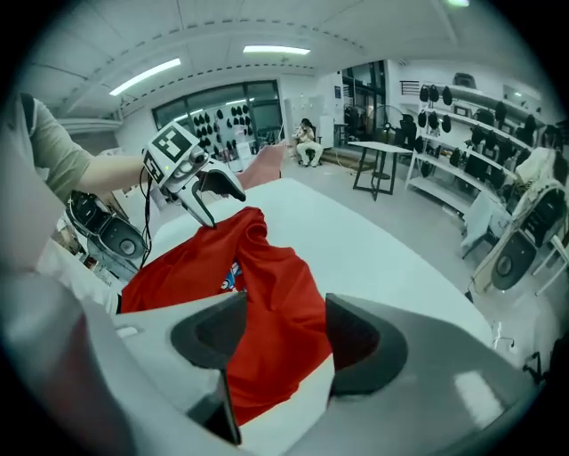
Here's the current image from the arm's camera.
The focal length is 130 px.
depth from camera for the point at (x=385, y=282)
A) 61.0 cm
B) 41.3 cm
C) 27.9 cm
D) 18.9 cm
D
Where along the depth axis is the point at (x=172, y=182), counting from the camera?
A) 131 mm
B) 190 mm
B
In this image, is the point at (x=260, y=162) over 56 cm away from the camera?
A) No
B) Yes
B
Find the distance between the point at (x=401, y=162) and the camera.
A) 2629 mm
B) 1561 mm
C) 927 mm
A
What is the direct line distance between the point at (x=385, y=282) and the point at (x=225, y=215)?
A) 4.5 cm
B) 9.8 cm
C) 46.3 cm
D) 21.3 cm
C
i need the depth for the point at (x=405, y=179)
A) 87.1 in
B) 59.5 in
A
